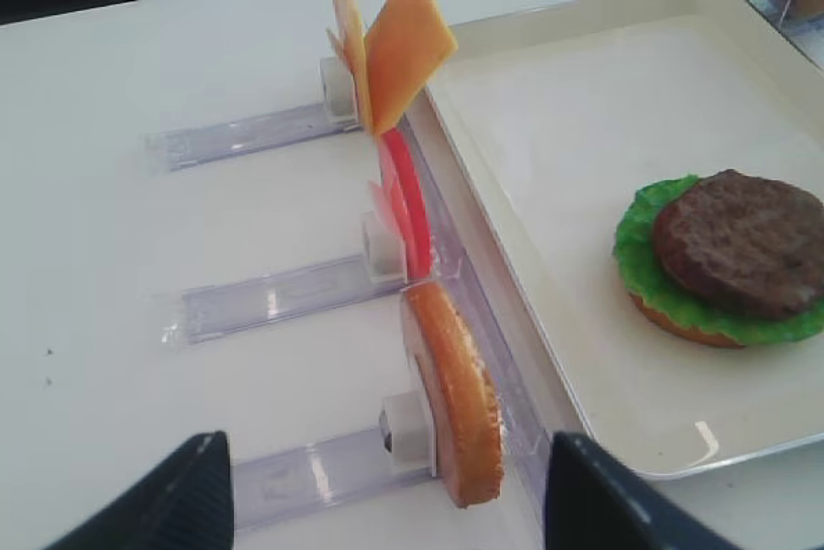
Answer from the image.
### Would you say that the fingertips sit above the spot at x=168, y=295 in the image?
No.

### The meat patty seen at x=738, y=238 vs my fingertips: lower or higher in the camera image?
In the camera image, the meat patty seen at x=738, y=238 appears higher than the fingertips.

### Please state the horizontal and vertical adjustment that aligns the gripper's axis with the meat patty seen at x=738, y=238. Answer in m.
Shift 0.182 metres to the right and 0.027 metres down.

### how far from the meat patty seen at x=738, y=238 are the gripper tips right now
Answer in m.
I estimate 0.293 metres.

